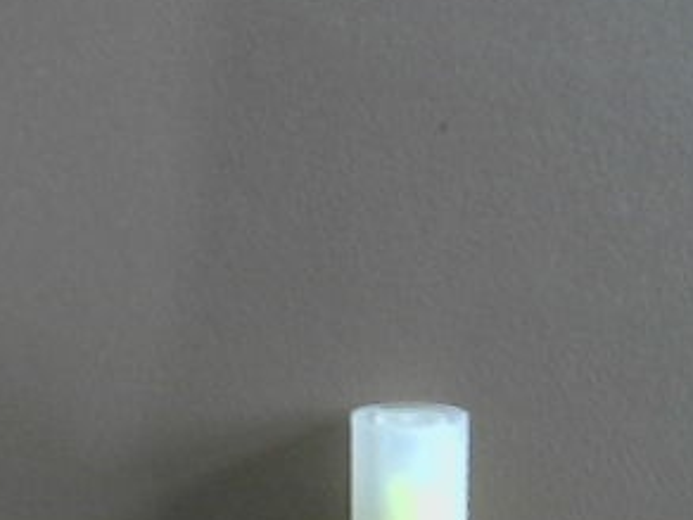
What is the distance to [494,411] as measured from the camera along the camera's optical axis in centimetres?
15.4

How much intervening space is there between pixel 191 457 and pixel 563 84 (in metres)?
0.072

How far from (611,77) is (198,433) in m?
0.074

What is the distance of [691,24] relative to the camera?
0.152 meters

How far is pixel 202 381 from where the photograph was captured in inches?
5.91

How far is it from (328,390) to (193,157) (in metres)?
0.037

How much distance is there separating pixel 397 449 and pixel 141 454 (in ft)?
0.118

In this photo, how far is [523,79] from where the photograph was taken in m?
0.151

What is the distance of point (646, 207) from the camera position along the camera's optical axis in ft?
0.502

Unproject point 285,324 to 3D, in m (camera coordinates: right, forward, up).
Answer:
(-0.008, 0.150, -0.009)

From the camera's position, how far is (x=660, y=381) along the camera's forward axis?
155 millimetres

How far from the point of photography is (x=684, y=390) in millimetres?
155

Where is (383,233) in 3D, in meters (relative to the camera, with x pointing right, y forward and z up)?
(0.005, 0.150, 0.004)

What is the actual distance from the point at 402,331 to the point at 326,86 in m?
0.035

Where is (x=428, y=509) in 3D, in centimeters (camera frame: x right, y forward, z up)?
(1.1, 14.4, -3.3)

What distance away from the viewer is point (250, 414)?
0.495 feet

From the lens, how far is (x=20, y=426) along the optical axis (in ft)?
0.487

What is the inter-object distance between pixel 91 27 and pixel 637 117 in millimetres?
74
